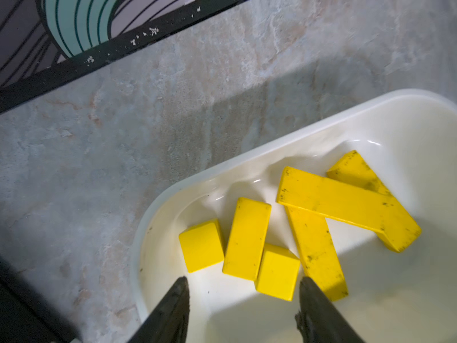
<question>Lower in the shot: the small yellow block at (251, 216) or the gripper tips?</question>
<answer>the gripper tips</answer>
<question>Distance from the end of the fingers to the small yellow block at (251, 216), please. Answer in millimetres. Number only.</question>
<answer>64</answer>
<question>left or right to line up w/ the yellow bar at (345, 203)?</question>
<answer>right</answer>
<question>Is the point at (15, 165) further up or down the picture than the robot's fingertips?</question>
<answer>up</answer>
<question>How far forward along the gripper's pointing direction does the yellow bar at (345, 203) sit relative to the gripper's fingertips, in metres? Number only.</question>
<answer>0.069</answer>
